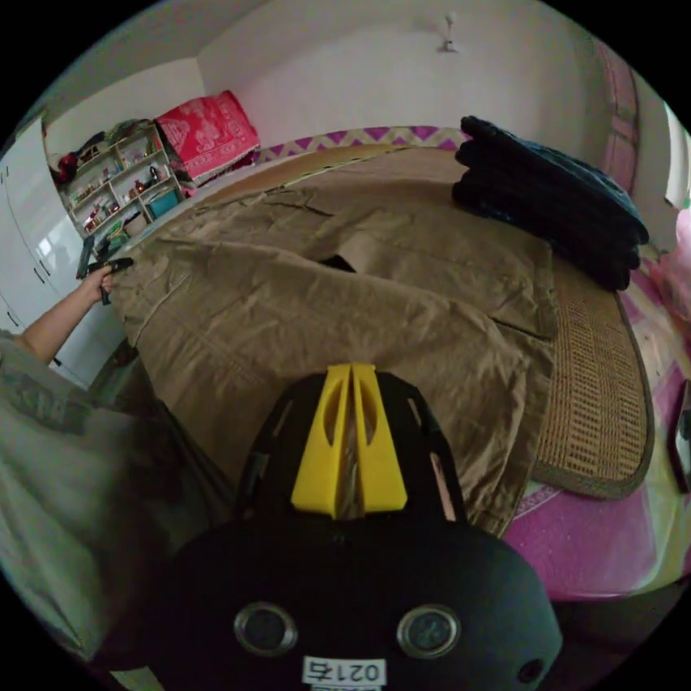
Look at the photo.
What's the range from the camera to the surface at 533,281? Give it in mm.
294 millimeters
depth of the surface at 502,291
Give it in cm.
28.7 centimeters
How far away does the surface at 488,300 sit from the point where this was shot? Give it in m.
0.279 meters
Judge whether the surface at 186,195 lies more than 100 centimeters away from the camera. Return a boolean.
true
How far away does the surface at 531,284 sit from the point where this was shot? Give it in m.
0.289 meters
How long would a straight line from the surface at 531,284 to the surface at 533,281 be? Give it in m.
0.013 meters
